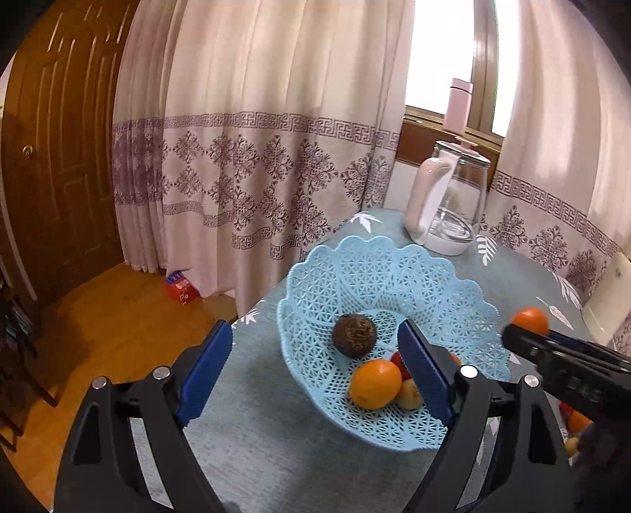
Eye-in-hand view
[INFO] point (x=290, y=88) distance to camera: 52.8 cm
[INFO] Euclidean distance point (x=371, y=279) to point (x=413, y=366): 17.4 cm
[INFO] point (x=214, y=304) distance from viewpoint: 113.0 cm
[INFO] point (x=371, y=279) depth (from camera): 26.2 cm
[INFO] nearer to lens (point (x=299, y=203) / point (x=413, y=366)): Point (x=413, y=366)
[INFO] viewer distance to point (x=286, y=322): 17.0 cm
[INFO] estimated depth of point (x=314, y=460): 12.2 cm
